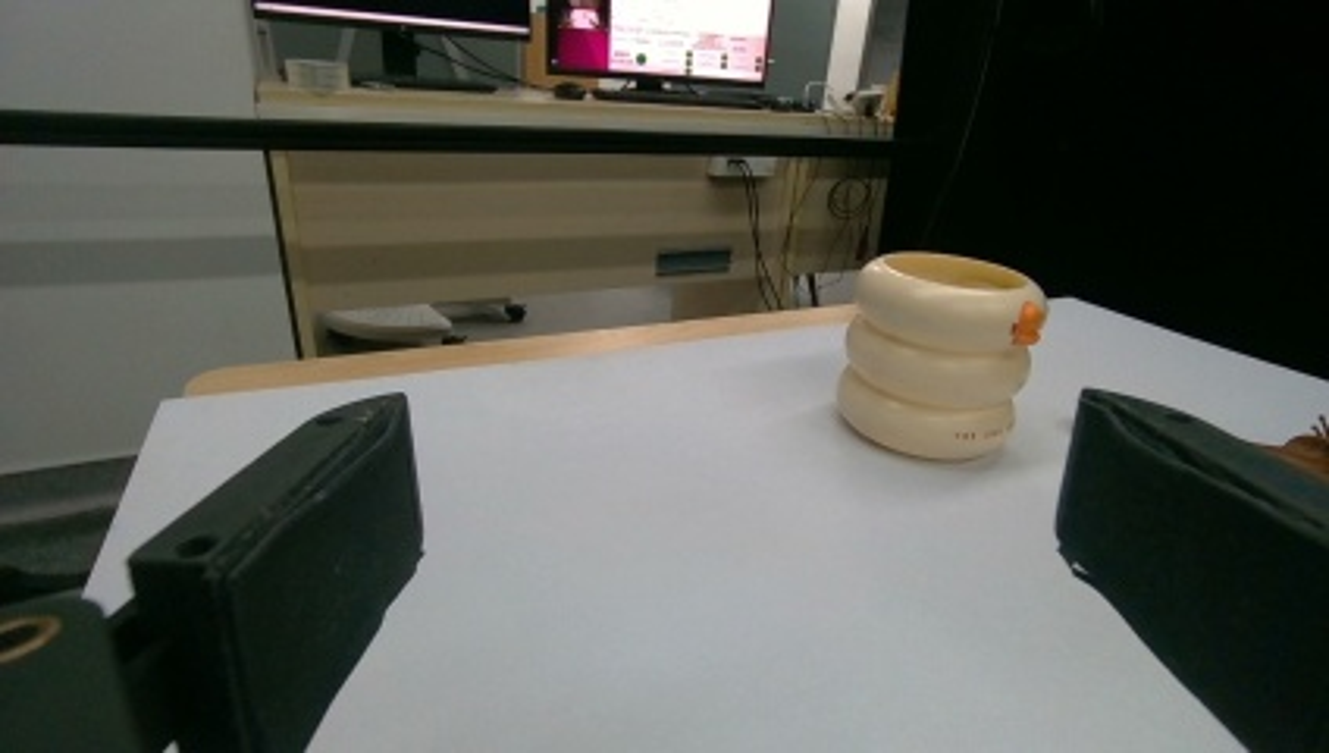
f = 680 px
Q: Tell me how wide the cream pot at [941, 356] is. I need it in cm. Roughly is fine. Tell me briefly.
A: I'd estimate 10 centimeters.
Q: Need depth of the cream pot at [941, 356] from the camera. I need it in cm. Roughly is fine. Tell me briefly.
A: About 36 centimeters.
